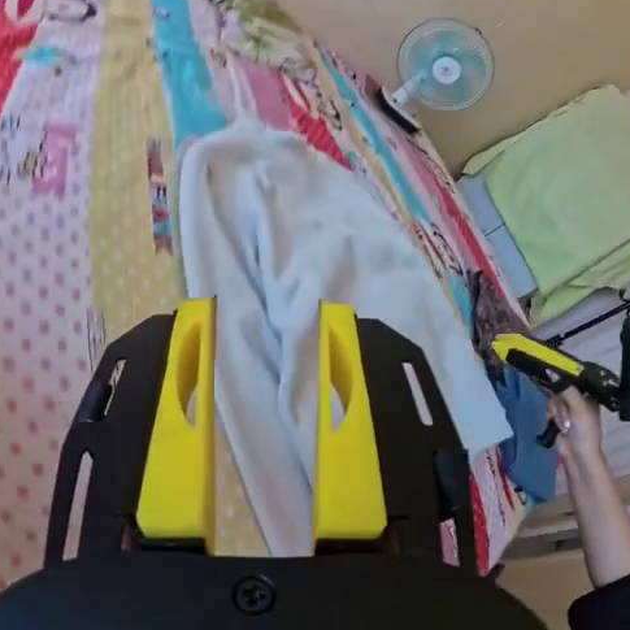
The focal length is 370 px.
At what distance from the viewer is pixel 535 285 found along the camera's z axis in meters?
1.90

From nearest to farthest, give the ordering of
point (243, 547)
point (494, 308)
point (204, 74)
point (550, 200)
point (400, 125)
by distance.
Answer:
point (243, 547), point (204, 74), point (494, 308), point (400, 125), point (550, 200)

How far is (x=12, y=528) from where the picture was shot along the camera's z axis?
0.15 metres

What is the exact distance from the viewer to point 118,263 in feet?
1.01

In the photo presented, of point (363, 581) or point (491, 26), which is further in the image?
point (491, 26)

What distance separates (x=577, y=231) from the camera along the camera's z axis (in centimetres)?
174.8

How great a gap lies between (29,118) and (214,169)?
0.24m

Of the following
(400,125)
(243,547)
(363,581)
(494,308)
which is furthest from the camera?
(400,125)

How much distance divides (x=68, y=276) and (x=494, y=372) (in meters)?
0.82

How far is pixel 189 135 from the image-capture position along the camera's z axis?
1.519 ft

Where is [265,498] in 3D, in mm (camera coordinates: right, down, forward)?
(-40, 161, 298)

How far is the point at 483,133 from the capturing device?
75.04 inches

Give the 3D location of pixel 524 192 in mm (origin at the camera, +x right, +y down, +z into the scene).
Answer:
(1241, -701, 1916)

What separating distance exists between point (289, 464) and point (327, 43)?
4.852ft

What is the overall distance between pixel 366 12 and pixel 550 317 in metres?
1.93

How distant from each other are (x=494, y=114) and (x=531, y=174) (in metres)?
0.41

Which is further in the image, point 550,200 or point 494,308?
point 550,200

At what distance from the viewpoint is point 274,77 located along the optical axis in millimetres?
792

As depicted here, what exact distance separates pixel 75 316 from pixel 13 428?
10.5 centimetres

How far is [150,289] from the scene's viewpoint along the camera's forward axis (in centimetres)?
32.2

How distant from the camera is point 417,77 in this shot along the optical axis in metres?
1.20

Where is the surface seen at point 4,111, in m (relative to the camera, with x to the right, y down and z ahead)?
(-0.330, -0.225, 0.268)

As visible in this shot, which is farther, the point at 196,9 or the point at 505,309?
the point at 505,309
